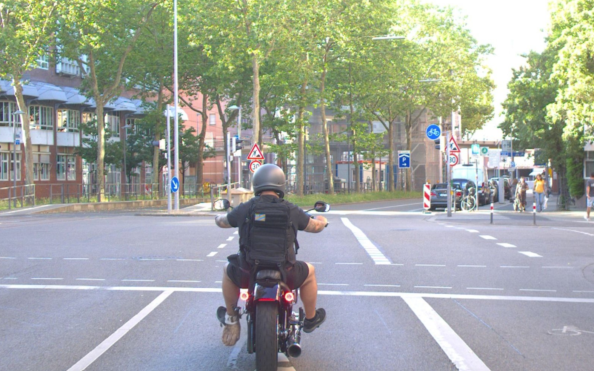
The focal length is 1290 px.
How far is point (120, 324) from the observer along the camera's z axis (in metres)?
13.1

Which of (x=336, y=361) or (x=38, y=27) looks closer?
(x=336, y=361)

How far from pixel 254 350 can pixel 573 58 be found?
134 ft

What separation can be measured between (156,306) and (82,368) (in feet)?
15.7

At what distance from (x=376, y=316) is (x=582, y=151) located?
45.6 metres

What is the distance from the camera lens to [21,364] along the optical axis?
10.4m

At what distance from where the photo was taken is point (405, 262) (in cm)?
2165

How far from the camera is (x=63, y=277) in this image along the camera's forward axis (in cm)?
1901

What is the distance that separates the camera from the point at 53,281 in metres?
18.4

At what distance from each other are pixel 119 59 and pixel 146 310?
61208 millimetres

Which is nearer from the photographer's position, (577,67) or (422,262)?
(422,262)

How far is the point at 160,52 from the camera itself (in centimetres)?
7900

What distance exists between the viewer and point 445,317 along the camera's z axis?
1378 centimetres

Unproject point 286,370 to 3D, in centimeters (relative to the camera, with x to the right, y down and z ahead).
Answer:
(-8, 138, 968)

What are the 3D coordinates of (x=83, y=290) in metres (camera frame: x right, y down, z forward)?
(-2.76, 1.36, 16.79)

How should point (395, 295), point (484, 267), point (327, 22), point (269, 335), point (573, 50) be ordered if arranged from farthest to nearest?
point (327, 22) → point (573, 50) → point (484, 267) → point (395, 295) → point (269, 335)

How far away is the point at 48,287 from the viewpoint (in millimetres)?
17320

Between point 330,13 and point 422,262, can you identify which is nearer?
point 422,262

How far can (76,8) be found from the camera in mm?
62189

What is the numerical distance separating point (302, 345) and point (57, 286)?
856 centimetres

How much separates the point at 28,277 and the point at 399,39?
205 ft

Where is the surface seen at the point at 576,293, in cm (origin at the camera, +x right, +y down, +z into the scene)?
(360, 139, 1659)

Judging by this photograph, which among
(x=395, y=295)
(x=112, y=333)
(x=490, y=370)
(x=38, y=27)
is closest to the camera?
(x=490, y=370)
